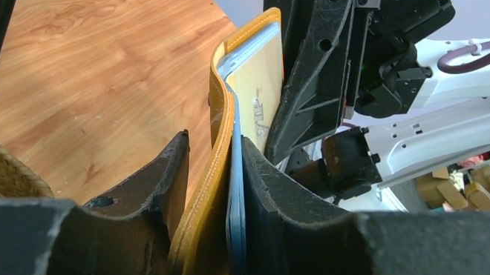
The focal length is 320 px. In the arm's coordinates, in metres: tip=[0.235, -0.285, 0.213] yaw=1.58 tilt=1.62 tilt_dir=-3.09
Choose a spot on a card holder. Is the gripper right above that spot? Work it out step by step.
Card holder: pixel (197, 253)
Where the gripper would land: (61, 254)
Error right in the picture ≈ -0.024 m (as if seen from straight overhead; perspective puts the point's pixel right of the landing spot)
Error up in the picture ≈ -0.061 m
Picture right, in the arm's axes = (cos(yaw), sin(yaw)) = (cos(1.58), sin(1.58)) = (-0.009, 1.000)
Picture up, in the arm's axes = (-sin(yaw), cos(yaw)) = (-1.000, -0.009)
Move = error right · picture right + error up · picture up = -0.024 · (-0.009, 1.000) + (-0.061) · (-1.000, -0.009) = (0.061, -0.023) m
Goal = tip + move = (0.235, -0.285) + (0.061, -0.023) = (0.296, -0.308) m
Distance to move = √(0.061² + (-0.023)²) = 0.065 m
Lined up (within 0.02 m)? 0.065 ≥ 0.02, so no
